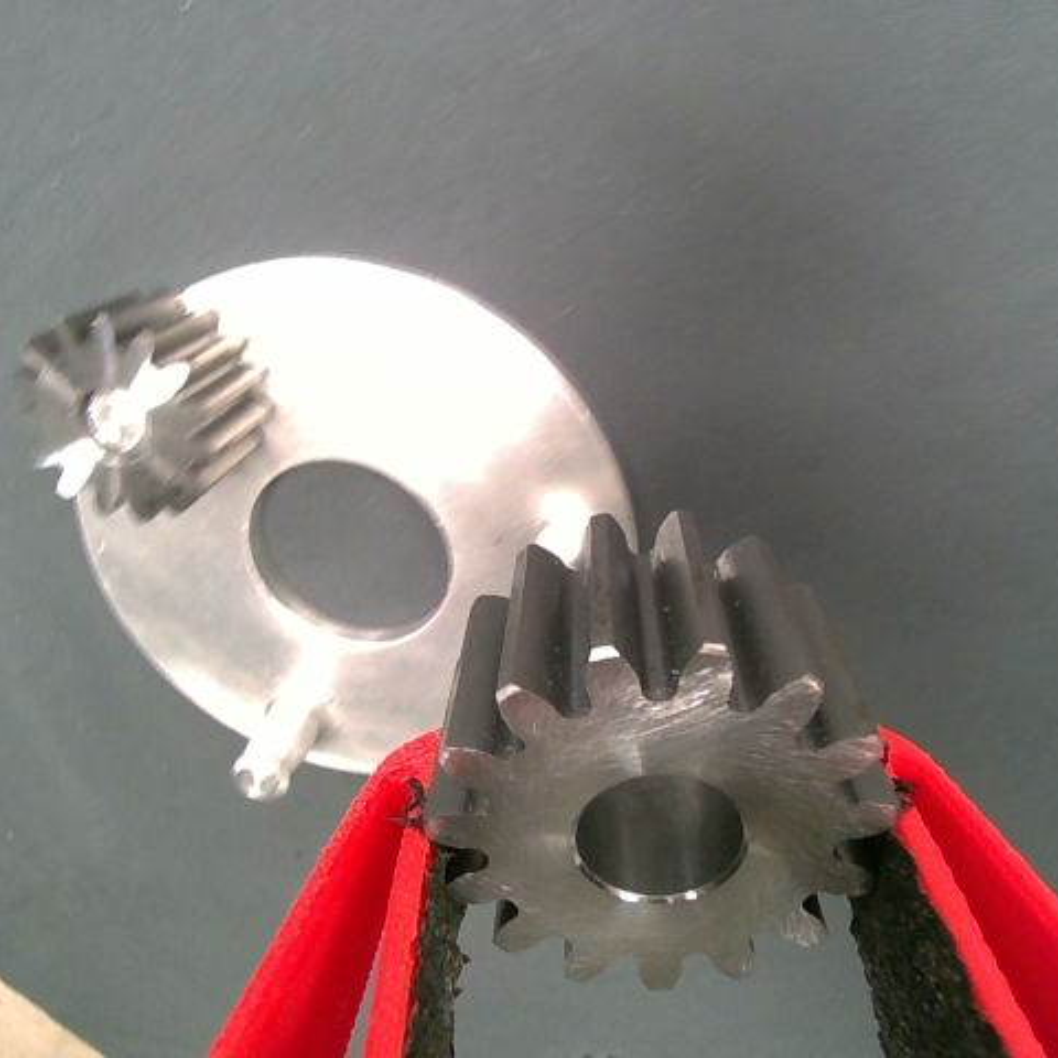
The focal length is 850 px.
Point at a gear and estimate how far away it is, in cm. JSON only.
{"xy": [662, 772], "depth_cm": 7.2}
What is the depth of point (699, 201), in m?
0.16
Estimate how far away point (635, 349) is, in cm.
17.7
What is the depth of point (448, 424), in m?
0.18
